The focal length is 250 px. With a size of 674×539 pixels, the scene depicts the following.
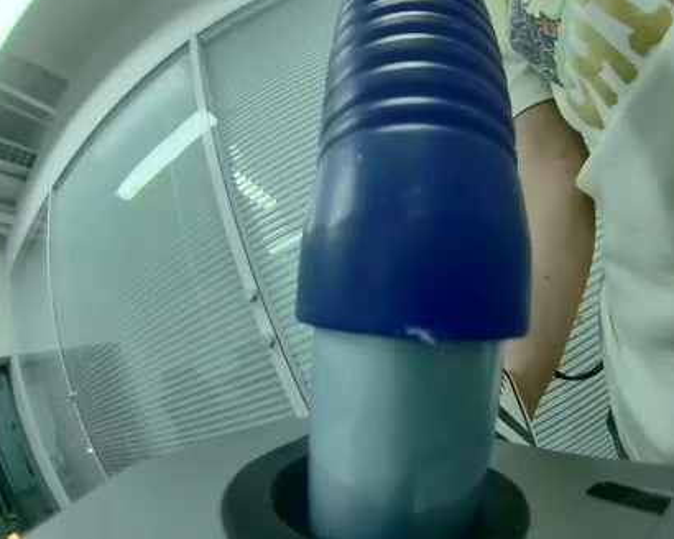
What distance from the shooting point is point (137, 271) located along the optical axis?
72.2cm

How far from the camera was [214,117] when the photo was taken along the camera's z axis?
2.370 feet

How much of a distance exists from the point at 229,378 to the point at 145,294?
40.4 cm

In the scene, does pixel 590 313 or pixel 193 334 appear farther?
pixel 193 334

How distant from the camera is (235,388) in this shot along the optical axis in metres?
0.60

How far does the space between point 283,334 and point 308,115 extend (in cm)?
59.2

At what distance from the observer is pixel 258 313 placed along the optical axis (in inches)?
23.45

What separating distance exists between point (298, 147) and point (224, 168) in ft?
0.74

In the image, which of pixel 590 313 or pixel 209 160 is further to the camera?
pixel 209 160

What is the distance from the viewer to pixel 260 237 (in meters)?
0.63

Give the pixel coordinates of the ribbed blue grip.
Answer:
(413, 115)

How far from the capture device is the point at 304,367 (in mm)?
572

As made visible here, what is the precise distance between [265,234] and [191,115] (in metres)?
0.55

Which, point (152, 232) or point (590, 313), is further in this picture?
point (152, 232)

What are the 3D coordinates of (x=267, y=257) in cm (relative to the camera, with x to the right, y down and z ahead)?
(-17.6, -3.2, 62.0)

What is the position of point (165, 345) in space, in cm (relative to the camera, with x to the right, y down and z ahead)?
(-53.3, 22.4, 66.9)

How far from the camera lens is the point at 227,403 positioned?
23.83 inches

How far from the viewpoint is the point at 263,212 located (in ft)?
2.09
